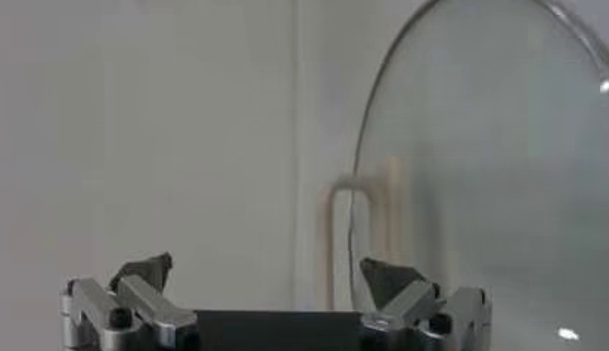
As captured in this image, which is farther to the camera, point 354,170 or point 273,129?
point 273,129

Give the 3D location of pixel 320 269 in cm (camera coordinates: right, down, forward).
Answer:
(1.6, 10.1, 54.2)

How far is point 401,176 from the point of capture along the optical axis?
0.343m

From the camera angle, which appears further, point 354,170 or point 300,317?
point 354,170

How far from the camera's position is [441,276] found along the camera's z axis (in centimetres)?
29.2

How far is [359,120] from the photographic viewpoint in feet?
1.387

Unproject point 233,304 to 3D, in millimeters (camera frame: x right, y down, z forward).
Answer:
(-96, 172, 654)

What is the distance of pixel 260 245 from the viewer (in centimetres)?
66.5

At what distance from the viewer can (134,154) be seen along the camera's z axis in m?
0.628

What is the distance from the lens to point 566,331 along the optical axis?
202mm

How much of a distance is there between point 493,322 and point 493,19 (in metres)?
0.145

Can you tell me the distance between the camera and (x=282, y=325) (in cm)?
16.8

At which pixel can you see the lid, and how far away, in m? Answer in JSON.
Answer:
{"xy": [510, 198], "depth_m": 0.233}

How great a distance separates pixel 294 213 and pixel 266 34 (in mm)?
253

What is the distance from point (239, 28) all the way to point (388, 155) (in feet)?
1.279

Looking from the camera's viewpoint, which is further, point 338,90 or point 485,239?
point 338,90

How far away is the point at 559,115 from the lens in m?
0.204
